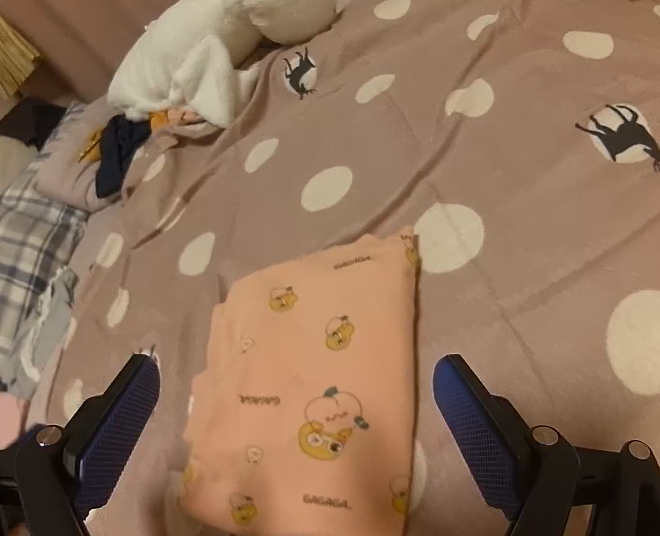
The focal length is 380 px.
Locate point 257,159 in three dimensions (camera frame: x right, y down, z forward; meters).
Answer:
(-0.109, -0.164, 0.542)

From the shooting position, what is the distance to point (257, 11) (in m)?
0.507

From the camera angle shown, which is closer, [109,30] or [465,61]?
[465,61]

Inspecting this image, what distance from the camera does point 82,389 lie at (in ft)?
1.496

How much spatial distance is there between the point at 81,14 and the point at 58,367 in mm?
1418

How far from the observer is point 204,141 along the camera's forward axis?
2.224 feet

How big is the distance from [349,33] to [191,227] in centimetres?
41.0

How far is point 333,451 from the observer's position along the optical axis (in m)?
0.216

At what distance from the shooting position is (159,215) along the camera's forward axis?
0.612 metres

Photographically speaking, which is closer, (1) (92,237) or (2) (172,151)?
(2) (172,151)

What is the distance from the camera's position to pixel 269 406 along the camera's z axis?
24.7cm

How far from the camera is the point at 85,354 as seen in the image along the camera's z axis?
50.9 centimetres

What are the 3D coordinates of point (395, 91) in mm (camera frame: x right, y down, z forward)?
(89, -231, 450)

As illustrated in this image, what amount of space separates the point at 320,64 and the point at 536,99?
1.213 feet

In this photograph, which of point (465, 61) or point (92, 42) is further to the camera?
point (92, 42)

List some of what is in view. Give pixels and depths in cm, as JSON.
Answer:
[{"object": "blanket", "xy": [573, 202], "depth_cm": 24.6}, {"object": "pink printed garment", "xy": [318, 386], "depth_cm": 24.1}]

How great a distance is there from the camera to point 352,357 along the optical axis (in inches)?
9.51

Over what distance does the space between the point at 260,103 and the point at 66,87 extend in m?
1.399
